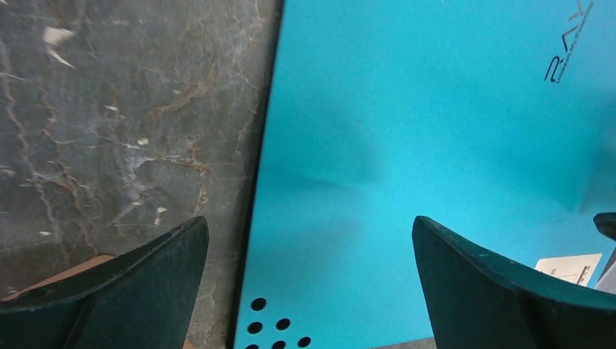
### How far back from the lens is the surface at <244, 328>?
It's 7.1 inches away.

### Quick one: depth of the surface at <300, 293>?
It's roughly 7.2 inches from the lens.

### Could you check which is nearer to the camera, the surface at <405, 73> or the surface at <553, 243>?
The surface at <405, 73> is in front.

### Which one is less deep in the scene, the surface at <329, 124> or the surface at <150, 6>?
The surface at <150, 6> is closer.

### I want to know how far the surface at <78, 83> is from the camera.
I'd estimate 4.7 inches.

